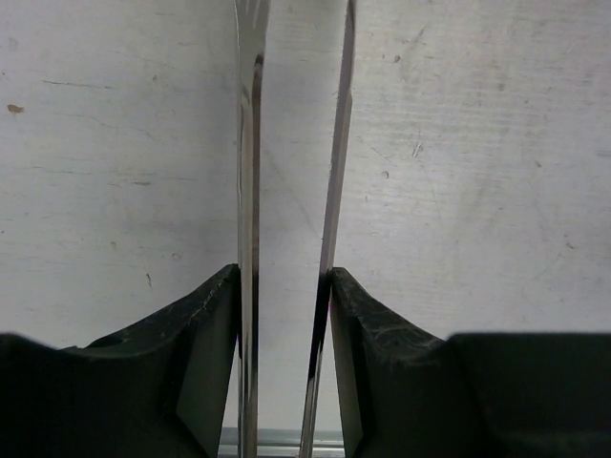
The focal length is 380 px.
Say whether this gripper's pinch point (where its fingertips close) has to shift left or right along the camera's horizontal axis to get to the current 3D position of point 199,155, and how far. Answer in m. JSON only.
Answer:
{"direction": "left", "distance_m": 0.045}

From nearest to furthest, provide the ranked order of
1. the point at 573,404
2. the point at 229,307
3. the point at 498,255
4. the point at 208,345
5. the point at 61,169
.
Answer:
the point at 573,404, the point at 208,345, the point at 229,307, the point at 61,169, the point at 498,255

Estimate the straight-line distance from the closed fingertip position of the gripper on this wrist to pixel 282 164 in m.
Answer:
0.069

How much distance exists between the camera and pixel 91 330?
9.08 inches

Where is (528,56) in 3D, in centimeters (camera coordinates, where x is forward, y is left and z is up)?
(17.7, -11.0, 8.4)

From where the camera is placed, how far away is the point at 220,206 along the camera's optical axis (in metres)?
0.202

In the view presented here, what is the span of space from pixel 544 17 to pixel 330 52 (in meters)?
0.100

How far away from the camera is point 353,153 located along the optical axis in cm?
19.3

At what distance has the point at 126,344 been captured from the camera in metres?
0.072

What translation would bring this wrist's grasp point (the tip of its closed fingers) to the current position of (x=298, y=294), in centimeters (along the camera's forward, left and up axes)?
(7.5, -0.5, -2.0)

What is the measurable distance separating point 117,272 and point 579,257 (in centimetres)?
27.1

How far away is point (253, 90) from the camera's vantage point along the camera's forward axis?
180 millimetres

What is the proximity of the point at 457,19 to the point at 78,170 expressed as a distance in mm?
200

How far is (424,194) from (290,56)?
0.323ft

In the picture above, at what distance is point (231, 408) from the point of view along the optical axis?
0.093m

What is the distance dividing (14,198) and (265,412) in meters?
0.203

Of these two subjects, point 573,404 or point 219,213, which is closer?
point 573,404

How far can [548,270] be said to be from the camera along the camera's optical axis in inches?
8.76

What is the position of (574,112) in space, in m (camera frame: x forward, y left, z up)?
(0.188, -0.140, 0.061)

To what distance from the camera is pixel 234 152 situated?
0.191 m

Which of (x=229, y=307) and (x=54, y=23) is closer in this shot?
(x=229, y=307)

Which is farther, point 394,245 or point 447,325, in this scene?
point 447,325

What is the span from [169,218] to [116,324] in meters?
0.081

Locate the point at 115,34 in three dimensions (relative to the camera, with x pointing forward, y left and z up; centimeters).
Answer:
(16.9, 8.4, 9.0)

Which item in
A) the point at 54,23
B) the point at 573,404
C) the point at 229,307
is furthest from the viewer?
the point at 54,23

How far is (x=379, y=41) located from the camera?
17.3 centimetres

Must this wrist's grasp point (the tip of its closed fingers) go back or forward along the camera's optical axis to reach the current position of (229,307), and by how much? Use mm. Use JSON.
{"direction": "back", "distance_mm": 51}
